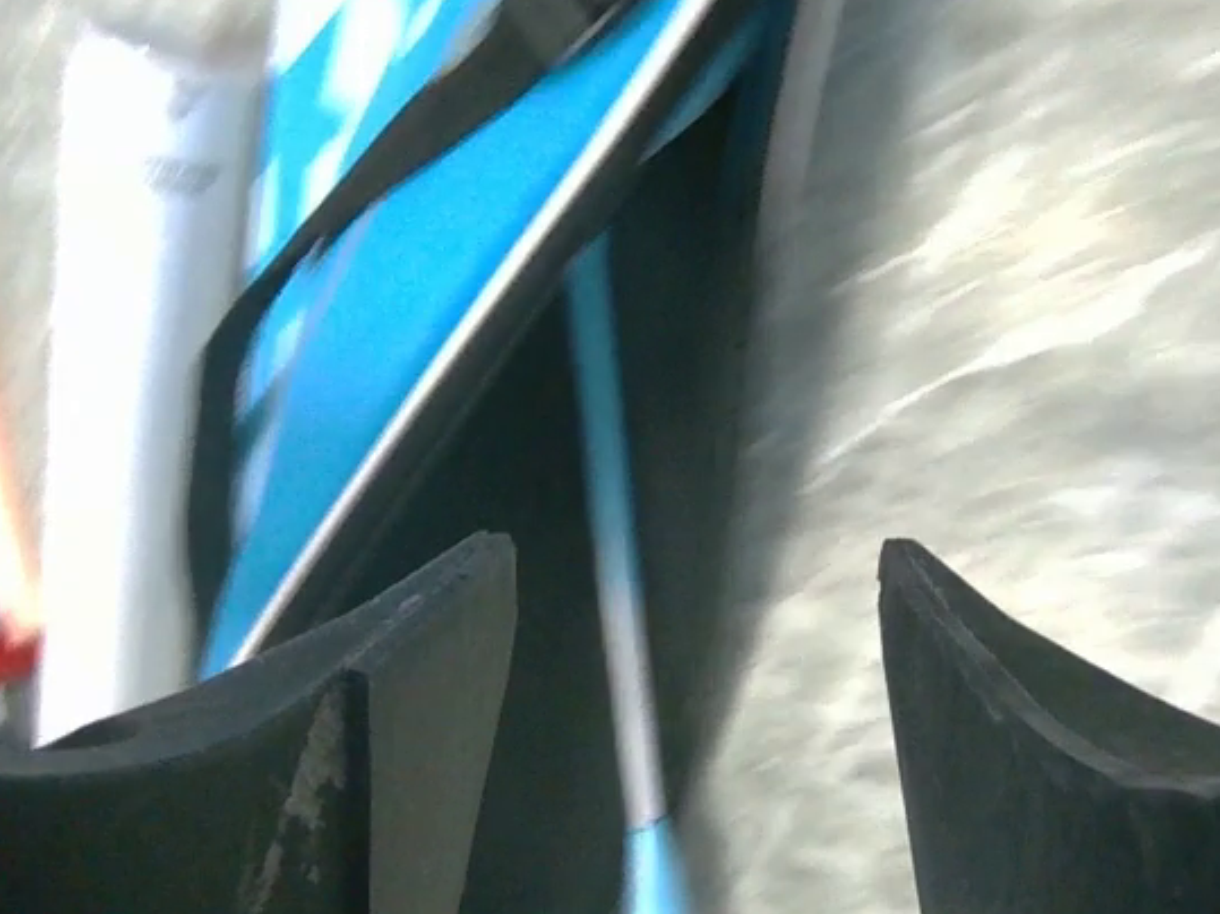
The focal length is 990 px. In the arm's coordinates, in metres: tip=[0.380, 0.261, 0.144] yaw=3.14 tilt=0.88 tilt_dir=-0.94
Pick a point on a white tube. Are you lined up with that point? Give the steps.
White tube: pixel (157, 109)
Where the gripper would land if lowered vertically: (1007, 420)
Gap right in the image ≈ -0.294 m
Gap up in the image ≈ 0.092 m
Image right, in the arm's axes = (cos(yaw), sin(yaw)) = (cos(3.14), sin(3.14)) = (-1.000, 0.002)
Image up, in the arm's axes = (-sin(yaw), cos(yaw)) = (-0.002, -1.000)
Move = gap right * image right + gap up * image up = -0.294 * (-1.000, 0.002) + 0.092 * (-0.002, -1.000) = (0.294, -0.093) m
Goal = tip + move = (0.380, 0.261) + (0.294, -0.093) = (0.674, 0.168) m
Length of the move = sqrt(0.294^2 + (-0.093)^2) = 0.308 m
Lined up (within 0.02 m)? 0.308 >= 0.02, so no
